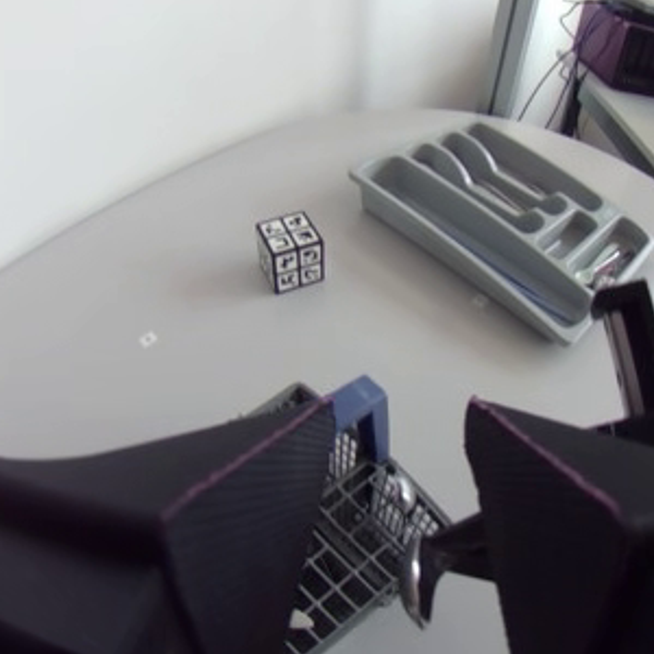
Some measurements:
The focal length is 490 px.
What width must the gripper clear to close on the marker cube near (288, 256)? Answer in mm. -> Approx. 72mm
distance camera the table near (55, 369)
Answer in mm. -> Approx. 437mm
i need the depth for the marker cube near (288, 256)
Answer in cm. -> Approx. 52.1cm
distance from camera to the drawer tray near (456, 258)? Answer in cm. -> Approx. 56.5cm
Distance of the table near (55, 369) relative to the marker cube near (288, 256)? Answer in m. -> Approx. 0.295m
